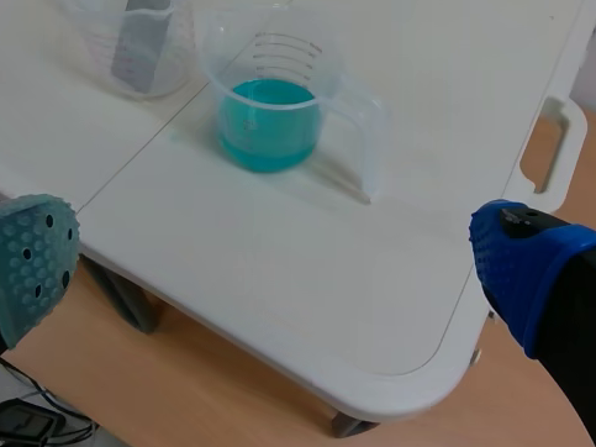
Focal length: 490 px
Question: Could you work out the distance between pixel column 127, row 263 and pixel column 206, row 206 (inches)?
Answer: 2.6 inches or so.

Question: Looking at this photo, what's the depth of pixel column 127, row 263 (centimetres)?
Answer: About 32.1 centimetres from the camera.

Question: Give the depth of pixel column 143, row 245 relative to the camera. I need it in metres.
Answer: 0.328 metres, roughly.

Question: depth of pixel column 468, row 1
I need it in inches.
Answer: About 19.0 inches from the camera.

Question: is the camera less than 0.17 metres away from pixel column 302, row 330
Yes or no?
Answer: No.

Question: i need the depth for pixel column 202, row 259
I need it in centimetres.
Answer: The depth is 32.6 centimetres.

